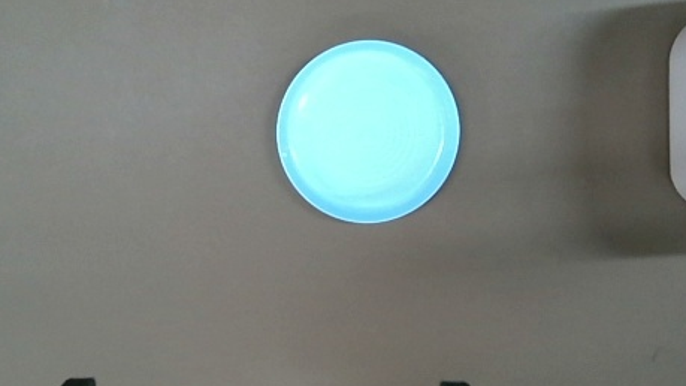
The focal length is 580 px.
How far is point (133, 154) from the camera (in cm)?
62.9
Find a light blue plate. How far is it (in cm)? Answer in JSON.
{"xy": [369, 127], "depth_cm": 60.3}
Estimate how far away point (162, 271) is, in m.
0.65
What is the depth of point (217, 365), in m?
0.66
